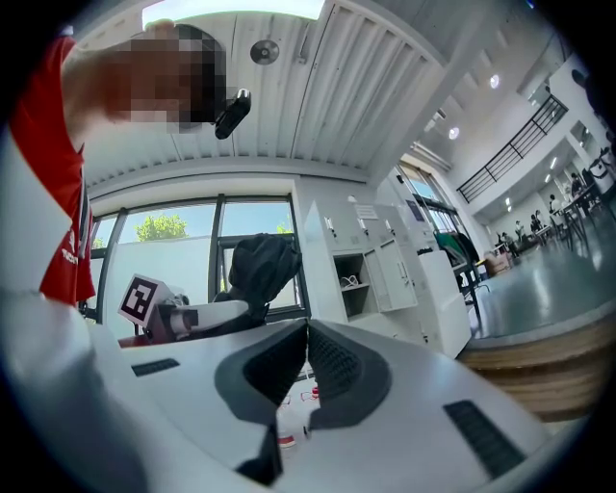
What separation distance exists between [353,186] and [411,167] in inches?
170.37

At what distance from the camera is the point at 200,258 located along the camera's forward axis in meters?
1.352

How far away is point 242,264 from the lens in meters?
0.194

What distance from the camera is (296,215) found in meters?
1.681

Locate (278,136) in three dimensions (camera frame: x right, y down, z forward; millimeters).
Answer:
(-366, -1297, 1454)

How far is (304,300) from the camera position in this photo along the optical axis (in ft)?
4.676

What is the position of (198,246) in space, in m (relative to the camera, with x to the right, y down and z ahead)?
(-1.244, 0.009, 1.399)

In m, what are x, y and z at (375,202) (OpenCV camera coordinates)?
(1.000, -0.657, 2.034)

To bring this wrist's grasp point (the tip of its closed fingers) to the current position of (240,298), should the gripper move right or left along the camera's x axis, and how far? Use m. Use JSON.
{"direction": "left", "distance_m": 0.090}

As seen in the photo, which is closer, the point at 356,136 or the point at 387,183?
the point at 356,136

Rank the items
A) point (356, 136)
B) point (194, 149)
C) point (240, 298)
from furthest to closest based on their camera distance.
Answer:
1. point (356, 136)
2. point (194, 149)
3. point (240, 298)

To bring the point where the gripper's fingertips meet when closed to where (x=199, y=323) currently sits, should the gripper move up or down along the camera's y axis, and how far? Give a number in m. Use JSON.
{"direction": "down", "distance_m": 0.038}

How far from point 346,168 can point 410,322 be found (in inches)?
82.12

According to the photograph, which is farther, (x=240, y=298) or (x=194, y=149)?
(x=194, y=149)

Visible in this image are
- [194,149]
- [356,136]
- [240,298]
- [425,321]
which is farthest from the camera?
[356,136]

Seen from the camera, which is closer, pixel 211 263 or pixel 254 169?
pixel 211 263

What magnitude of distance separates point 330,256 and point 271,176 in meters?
1.345

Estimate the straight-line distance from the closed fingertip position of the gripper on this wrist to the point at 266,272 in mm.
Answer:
102

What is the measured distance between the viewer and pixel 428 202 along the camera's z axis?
10.849ft

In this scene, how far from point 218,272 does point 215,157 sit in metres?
1.404

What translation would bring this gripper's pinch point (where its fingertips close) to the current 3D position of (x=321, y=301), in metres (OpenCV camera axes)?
(0.101, 0.372, 0.955)

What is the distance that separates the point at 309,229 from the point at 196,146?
1.666 meters

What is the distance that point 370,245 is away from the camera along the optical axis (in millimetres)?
1041

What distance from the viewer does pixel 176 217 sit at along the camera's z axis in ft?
4.787

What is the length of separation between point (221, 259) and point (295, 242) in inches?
32.41

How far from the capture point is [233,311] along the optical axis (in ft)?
0.516

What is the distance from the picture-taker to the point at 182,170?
4.206 ft
